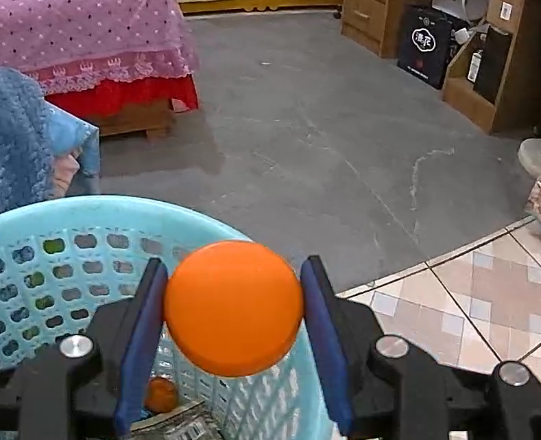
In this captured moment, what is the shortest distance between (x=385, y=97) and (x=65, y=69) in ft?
3.761

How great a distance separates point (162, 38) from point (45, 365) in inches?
40.61

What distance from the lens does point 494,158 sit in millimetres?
1255

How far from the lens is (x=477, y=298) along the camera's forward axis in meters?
0.840

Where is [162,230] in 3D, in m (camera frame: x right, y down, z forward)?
(-0.067, 0.008, 0.260)

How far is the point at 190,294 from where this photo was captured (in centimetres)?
10.7

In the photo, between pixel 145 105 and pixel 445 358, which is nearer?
pixel 445 358

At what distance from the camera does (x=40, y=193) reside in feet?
1.313

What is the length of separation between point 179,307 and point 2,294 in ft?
0.720

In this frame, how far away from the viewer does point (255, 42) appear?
6.309ft

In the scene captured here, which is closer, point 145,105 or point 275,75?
point 145,105

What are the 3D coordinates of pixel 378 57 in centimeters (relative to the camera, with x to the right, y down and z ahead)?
(53.2, -75.8, 187.1)

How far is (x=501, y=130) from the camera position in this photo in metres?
1.387

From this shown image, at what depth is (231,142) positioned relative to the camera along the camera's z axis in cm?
124.0

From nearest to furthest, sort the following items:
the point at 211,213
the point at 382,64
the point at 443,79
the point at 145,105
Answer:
1. the point at 211,213
2. the point at 145,105
3. the point at 443,79
4. the point at 382,64

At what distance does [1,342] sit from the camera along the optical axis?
25.9 centimetres

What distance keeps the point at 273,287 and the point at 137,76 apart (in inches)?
40.63

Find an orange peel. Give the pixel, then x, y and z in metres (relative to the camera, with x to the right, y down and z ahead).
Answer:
[233,308], at (-0.009, 0.023, 0.106)
